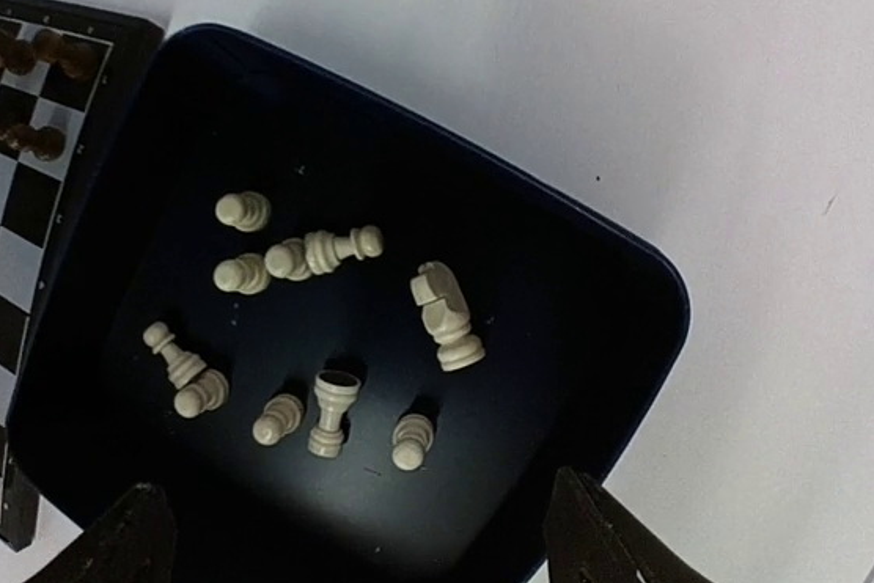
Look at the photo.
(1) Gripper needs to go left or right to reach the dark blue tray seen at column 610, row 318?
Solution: My answer: right.
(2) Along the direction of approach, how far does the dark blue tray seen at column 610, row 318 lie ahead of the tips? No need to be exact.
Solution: 0.09 m from the fingertips.
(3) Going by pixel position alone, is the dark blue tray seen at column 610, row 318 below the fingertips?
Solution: No.
